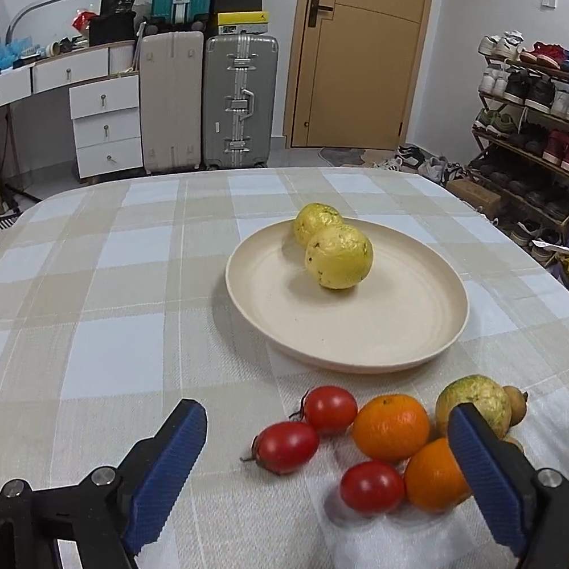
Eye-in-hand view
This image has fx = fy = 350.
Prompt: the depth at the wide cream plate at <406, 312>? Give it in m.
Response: 0.342m

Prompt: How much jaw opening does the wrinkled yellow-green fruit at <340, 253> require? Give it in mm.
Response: 61mm

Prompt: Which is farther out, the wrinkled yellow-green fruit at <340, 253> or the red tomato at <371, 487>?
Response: the wrinkled yellow-green fruit

